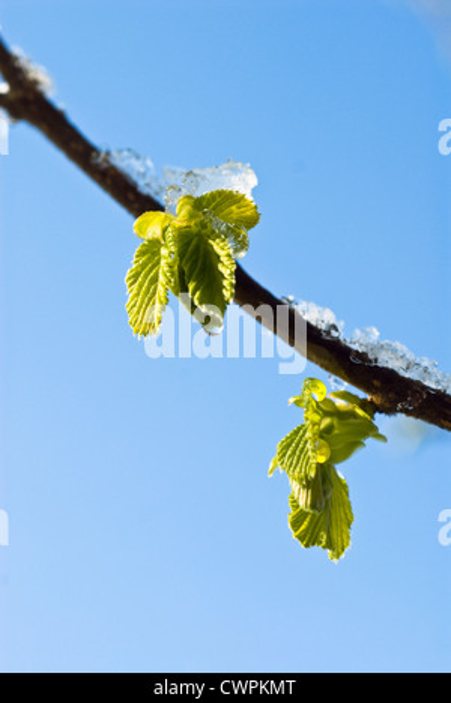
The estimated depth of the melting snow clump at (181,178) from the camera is 270 mm.
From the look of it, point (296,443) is 289 mm from the camera.
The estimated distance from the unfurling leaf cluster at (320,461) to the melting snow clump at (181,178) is 70 mm.
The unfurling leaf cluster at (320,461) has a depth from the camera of 285 mm.
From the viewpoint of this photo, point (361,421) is 289 mm away.
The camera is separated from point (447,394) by 278 mm.
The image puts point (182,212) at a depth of 270 mm.
